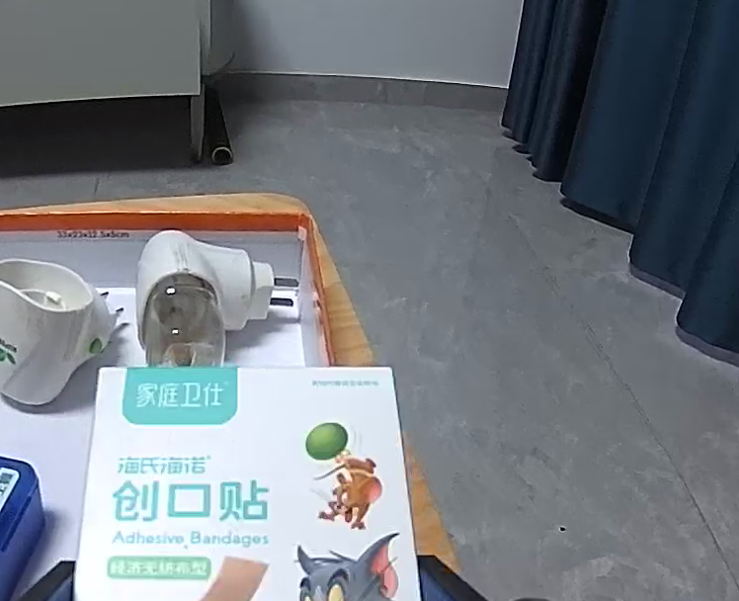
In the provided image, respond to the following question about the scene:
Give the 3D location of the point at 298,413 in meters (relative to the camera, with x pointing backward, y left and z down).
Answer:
(-0.147, 0.014, 0.023)

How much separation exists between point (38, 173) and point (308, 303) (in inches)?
45.90

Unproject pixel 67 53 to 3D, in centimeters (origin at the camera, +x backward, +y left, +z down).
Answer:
(-112.8, 49.1, -43.3)

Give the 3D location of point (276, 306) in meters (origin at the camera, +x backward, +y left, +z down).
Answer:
(-0.379, 0.048, 0.003)

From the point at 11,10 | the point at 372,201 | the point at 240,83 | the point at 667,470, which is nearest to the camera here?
the point at 667,470

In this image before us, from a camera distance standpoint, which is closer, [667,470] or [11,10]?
[667,470]

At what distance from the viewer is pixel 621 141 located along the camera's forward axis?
53.45 inches

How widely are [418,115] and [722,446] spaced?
111.7 centimetres

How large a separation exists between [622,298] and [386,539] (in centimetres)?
117.3

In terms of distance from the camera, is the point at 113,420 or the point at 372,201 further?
the point at 372,201

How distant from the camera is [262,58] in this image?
5.535 feet

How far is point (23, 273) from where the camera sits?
30.7cm

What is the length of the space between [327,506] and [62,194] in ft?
4.183

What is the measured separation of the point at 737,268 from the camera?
104.2 cm

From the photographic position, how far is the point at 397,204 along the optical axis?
1.380m

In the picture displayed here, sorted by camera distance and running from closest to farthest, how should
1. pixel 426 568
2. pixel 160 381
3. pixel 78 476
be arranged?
pixel 426 568, pixel 160 381, pixel 78 476

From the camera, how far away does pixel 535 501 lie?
2.693 feet

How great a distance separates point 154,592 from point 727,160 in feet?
3.938

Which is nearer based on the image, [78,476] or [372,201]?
[78,476]

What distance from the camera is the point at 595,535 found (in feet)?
2.590

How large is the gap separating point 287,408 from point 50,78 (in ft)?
3.919

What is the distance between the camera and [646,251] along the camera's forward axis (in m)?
1.275

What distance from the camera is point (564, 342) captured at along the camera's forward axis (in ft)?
3.570
